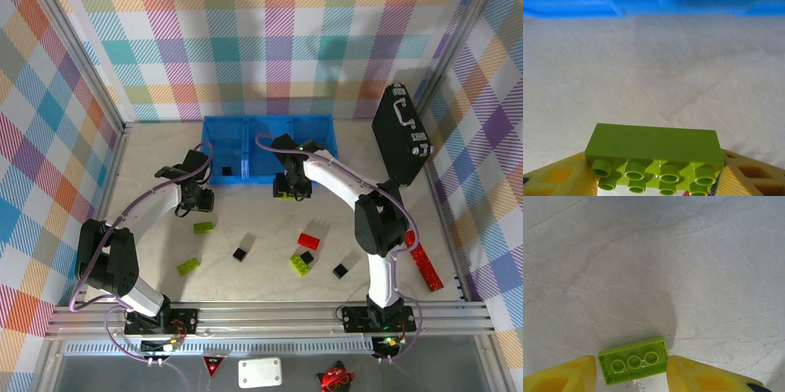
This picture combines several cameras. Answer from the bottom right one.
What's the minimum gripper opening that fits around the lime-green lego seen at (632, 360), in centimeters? 3.3
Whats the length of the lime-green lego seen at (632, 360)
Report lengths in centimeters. 6.4
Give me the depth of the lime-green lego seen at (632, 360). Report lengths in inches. 6.9
